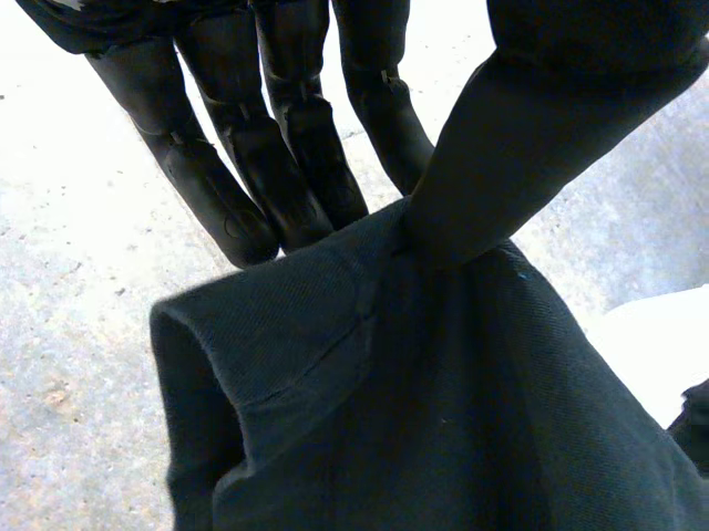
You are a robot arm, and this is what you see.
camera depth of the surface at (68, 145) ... 22.4 inches
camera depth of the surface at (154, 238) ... 23.5 inches
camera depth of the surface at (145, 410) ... 22.8 inches
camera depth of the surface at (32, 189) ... 21.6 inches
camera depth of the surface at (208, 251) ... 24.2 inches
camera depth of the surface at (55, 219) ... 22.0 inches
